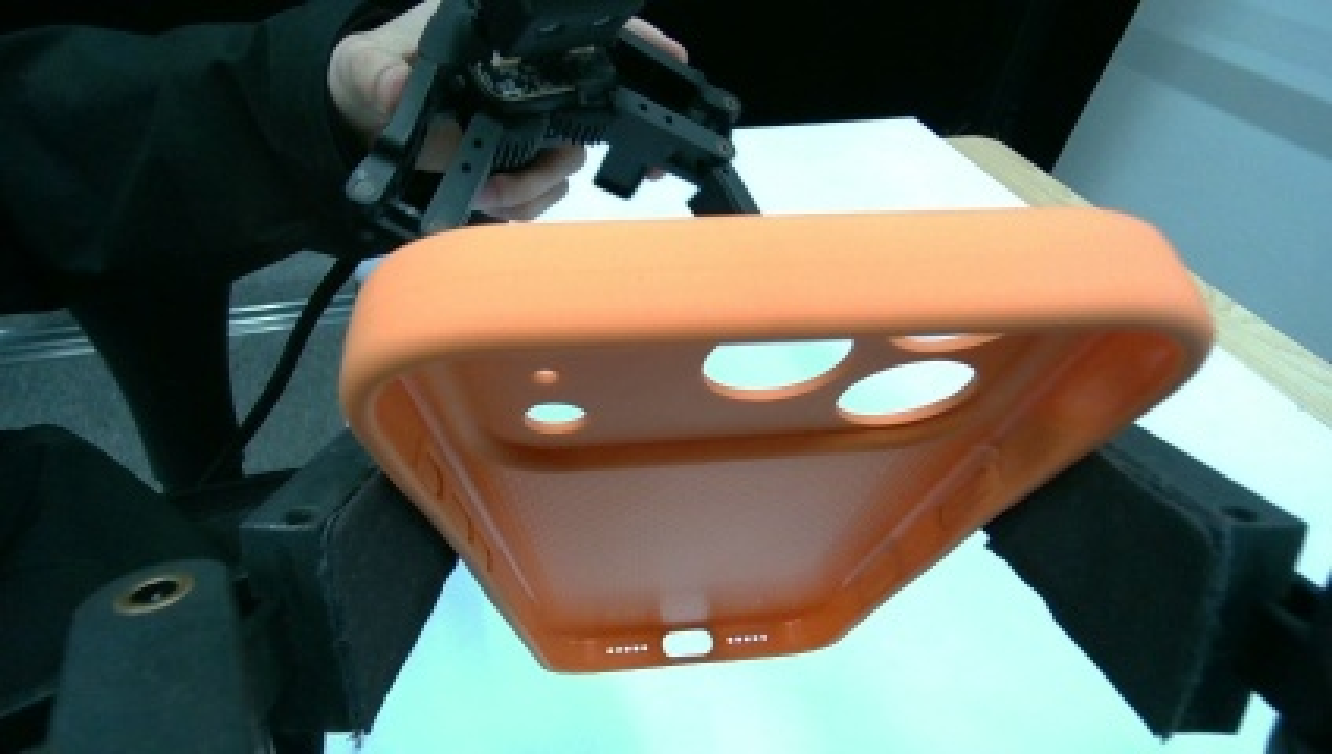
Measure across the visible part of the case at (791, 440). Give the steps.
Actual size: about 7.0 cm
Edges: (373, 453), (1114, 430)
Apparent size = sqrt((1114 - 373)^2 + (453 - 430)^2) = 741 px
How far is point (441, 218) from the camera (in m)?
0.199
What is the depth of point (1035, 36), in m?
1.391
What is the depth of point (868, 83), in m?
1.318
